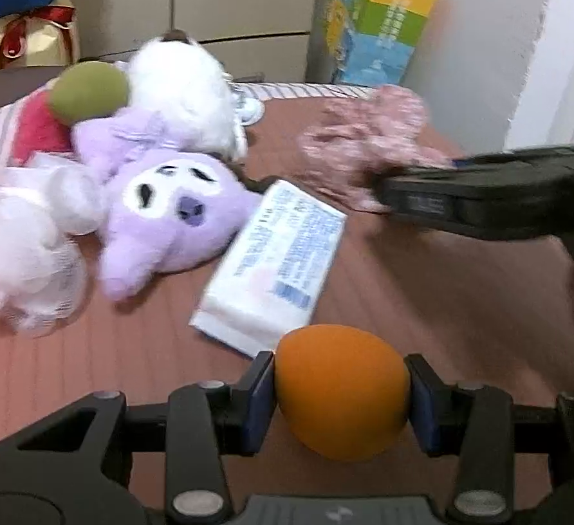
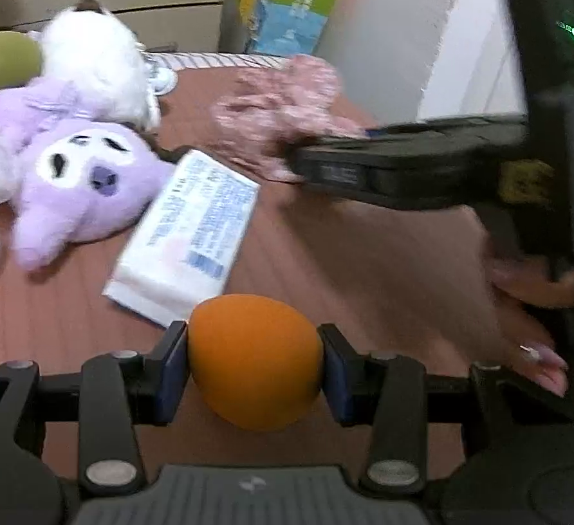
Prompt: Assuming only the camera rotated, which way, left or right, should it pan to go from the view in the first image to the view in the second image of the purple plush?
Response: right

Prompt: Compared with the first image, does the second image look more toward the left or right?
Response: right

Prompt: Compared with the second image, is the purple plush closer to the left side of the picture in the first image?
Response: no

